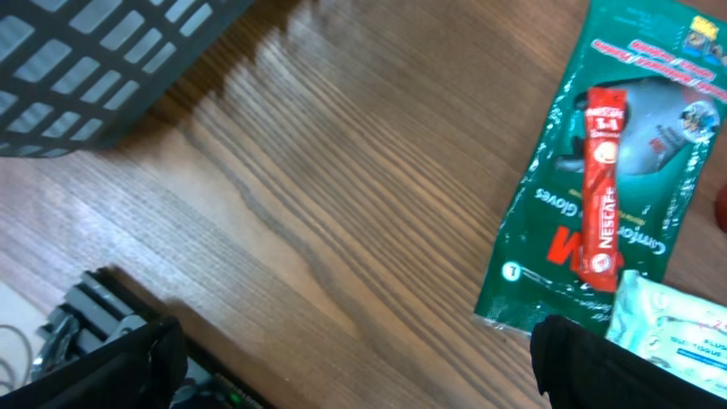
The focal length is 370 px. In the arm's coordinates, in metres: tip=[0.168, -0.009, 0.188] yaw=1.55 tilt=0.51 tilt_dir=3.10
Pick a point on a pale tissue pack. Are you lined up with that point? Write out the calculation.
Pale tissue pack: at (667, 324)
Spot straight below the gripper: (359, 260)
Offset right in the image ≈ 0.224 m
Offset up in the image ≈ -0.041 m
Image right, in the arm's axes = (cos(yaw), sin(yaw)) = (cos(1.55), sin(1.55)) = (0.021, 1.000)
Image up, in the arm's axes = (-sin(yaw), cos(yaw)) = (-1.000, 0.021)
Move = offset right × image right + offset up × image up = 0.224 × (0.021, 1.000) + (-0.041) × (-1.000, 0.021) = (0.046, 0.223) m
New position = tip + move = (0.168, -0.009) + (0.046, 0.223) = (0.214, 0.214) m
Distance to move = √(0.046² + 0.223²) = 0.228 m
Lined up (within 0.02 m)? 0.228 ≥ 0.02, so no
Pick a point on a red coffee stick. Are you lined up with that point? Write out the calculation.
Red coffee stick: at (607, 100)
Spot straight below the gripper: (359, 260)
Offset right in the image ≈ 0.190 m
Offset up in the image ≈ 0.126 m
Image right, in the arm's axes = (cos(yaw), sin(yaw)) = (cos(1.55), sin(1.55)) = (0.021, 1.000)
Image up, in the arm's axes = (-sin(yaw), cos(yaw)) = (-1.000, 0.021)
Move = offset right × image right + offset up × image up = 0.190 × (0.021, 1.000) + 0.126 × (-1.000, 0.021) = (-0.122, 0.193) m
New position = tip + move = (0.168, -0.009) + (-0.122, 0.193) = (0.046, 0.184) m
Distance to move = √((-0.122)² + 0.193²) = 0.228 m
Lined up (within 0.02 m)? 0.228 ≥ 0.02, so no
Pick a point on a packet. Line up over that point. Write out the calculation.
Packet: at (650, 44)
Spot straight below the gripper: (359, 260)
Offset right in the image ≈ 0.226 m
Offset up in the image ≈ 0.172 m
Image right, in the arm's axes = (cos(yaw), sin(yaw)) = (cos(1.55), sin(1.55)) = (0.021, 1.000)
Image up, in the arm's axes = (-sin(yaw), cos(yaw)) = (-1.000, 0.021)
Move = offset right × image right + offset up × image up = 0.226 × (0.021, 1.000) + 0.172 × (-1.000, 0.021) = (-0.167, 0.230) m
New position = tip + move = (0.168, -0.009) + (-0.167, 0.230) = (0.001, 0.221) m
Distance to move = √((-0.167)² + 0.230²) = 0.284 m
Already lined up (within 0.02 m)? 0.284 ≥ 0.02, so no
